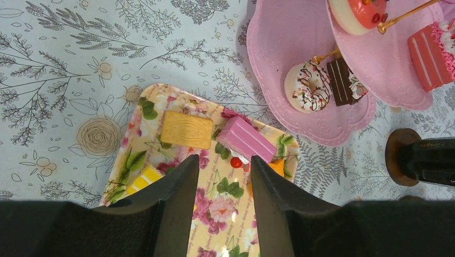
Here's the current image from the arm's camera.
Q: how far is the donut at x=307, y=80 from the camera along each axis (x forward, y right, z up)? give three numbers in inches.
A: (11.7, 4.0, 2.6)
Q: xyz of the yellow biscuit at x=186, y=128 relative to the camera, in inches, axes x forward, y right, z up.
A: (10.0, -1.8, 0.1)
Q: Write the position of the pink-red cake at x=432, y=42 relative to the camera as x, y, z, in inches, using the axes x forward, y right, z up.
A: (10.3, 9.2, 4.0)
